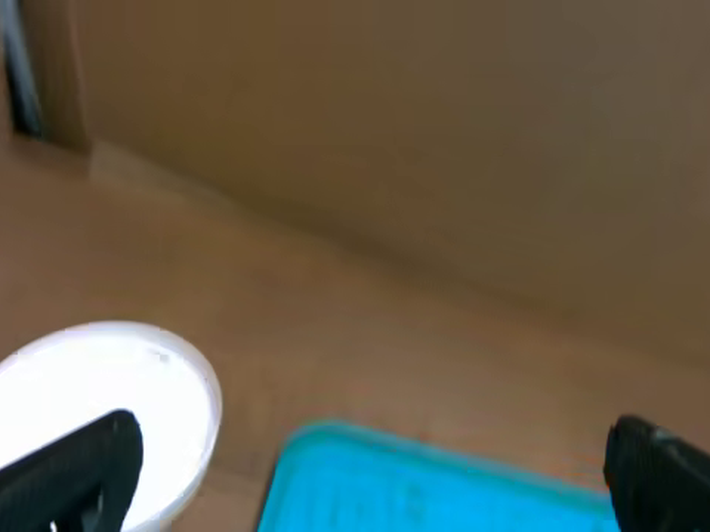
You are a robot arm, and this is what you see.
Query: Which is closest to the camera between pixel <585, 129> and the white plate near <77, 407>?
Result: The white plate near <77, 407>
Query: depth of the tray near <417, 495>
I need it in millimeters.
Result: Approx. 422 mm
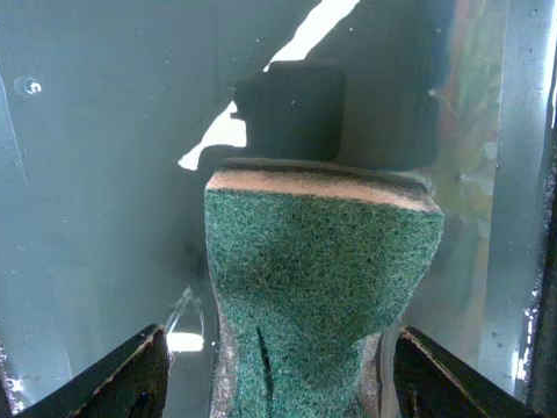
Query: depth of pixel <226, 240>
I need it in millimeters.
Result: Approx. 82 mm
